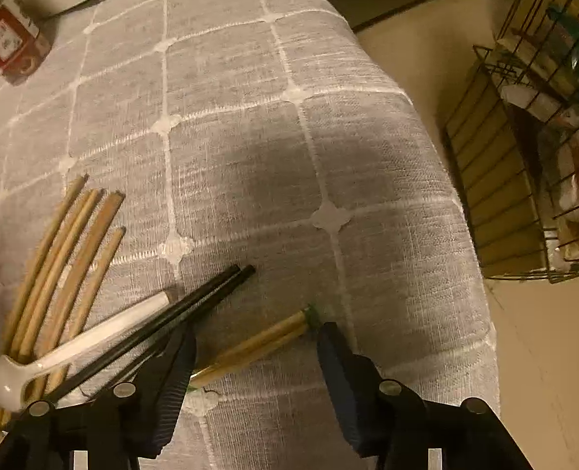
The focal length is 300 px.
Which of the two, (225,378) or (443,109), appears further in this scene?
(443,109)

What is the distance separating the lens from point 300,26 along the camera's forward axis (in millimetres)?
156

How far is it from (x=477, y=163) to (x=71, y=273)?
1.517 ft

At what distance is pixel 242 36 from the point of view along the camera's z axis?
0.157 m

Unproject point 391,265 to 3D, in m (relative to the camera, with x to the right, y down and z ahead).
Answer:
(0.044, 0.012, 0.125)

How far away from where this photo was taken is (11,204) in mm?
141

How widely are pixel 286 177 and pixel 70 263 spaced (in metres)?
0.122

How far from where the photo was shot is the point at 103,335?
0.394 ft

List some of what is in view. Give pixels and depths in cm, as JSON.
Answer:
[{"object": "white spoon", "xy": [78, 349], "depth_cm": 11.7}]

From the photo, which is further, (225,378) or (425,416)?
(225,378)

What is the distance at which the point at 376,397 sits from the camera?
0.238 ft

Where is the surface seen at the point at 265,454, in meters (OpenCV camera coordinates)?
(-0.008, 0.095, 0.107)

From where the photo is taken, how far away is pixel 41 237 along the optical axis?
13.5 cm

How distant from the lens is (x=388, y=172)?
135mm

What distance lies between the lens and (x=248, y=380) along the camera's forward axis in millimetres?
116

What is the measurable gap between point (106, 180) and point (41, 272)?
6.7cm

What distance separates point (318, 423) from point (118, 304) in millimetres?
107
